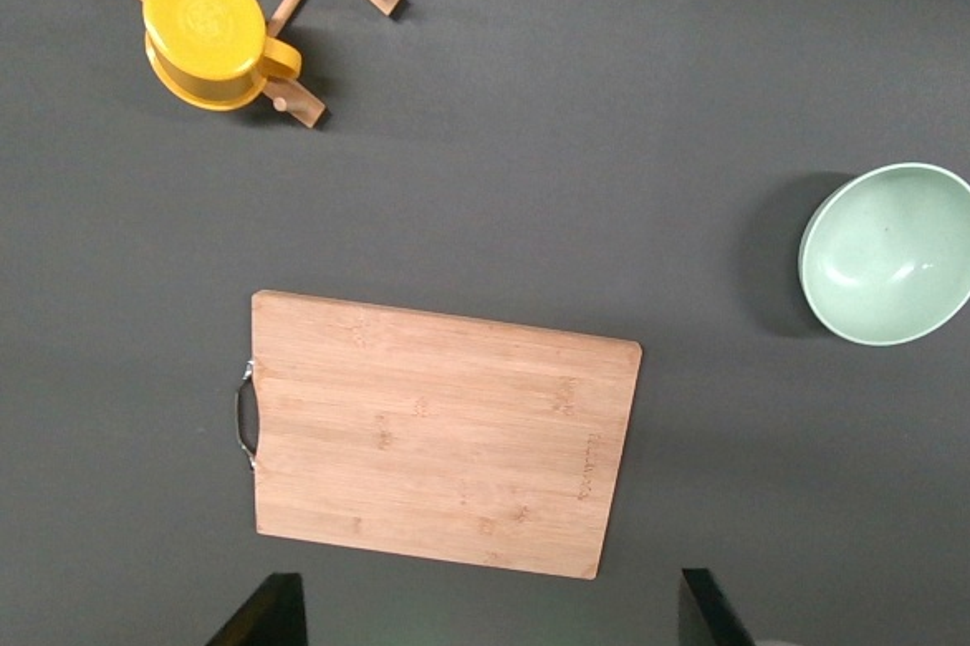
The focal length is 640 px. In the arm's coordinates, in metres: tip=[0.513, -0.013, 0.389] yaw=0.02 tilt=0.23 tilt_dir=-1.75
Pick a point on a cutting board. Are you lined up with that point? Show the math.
Cutting board: pixel (432, 436)
Where the gripper would land: (542, 298)
Gap right in the image ~ -0.099 m
Gap up in the image ~ -0.122 m
Image right, in the arm's axes = (cos(yaw), sin(yaw)) = (cos(0.02), sin(0.02)) = (1.000, 0.020)
Image up, in the arm's axes = (-sin(yaw), cos(yaw)) = (-0.020, 1.000)
Move = gap right * image right + gap up * image up = -0.099 * (1.000, 0.020) + (-0.122) * (-0.020, 1.000) = (-0.097, -0.124) m
Goal = tip + move = (0.513, -0.013) + (-0.097, -0.124) = (0.416, -0.137) m
Length of the move = sqrt((-0.097)**2 + (-0.124)**2) = 0.157 m
Lined up (within 0.02 m)? 0.157 >= 0.02, so no
